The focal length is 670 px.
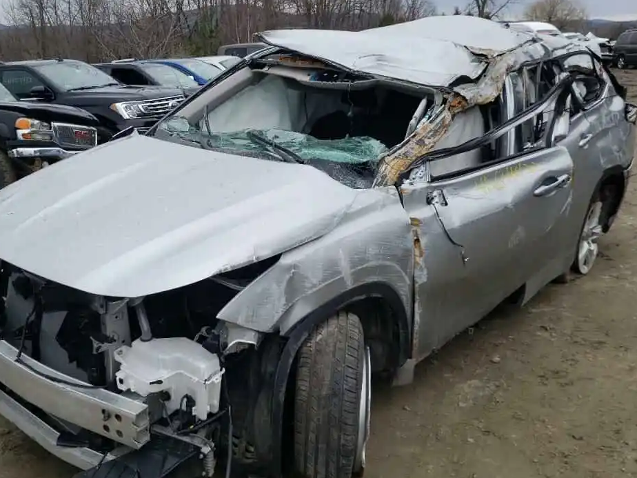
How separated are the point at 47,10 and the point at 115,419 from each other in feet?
120

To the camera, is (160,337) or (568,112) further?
(568,112)

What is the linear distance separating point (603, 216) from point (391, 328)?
10.8 feet

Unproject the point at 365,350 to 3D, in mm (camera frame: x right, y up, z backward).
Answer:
(202, -483, -2874)

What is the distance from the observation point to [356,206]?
110 inches

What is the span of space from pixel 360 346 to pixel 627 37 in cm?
2965

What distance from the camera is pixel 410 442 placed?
10.6 ft

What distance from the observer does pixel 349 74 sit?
12.6 ft

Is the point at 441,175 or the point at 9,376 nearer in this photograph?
the point at 9,376

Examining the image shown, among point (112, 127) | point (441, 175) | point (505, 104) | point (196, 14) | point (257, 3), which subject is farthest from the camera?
point (257, 3)

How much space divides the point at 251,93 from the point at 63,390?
2412 millimetres

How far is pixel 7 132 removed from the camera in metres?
7.52

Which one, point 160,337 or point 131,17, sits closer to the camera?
point 160,337

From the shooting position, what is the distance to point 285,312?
2.43 meters

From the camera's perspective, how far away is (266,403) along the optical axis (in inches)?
98.2

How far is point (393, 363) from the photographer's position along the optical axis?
3.12m

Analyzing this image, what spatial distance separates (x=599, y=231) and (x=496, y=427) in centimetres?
275

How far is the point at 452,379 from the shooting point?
151 inches

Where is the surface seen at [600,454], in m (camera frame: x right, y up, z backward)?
(1.31, -1.01, -3.15)

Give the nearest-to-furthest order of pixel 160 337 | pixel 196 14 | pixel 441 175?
1. pixel 160 337
2. pixel 441 175
3. pixel 196 14

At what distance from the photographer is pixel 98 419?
2291mm

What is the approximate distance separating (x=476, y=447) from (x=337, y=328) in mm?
1100

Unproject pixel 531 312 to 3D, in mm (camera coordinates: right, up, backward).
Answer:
(1491, -518, -4776)
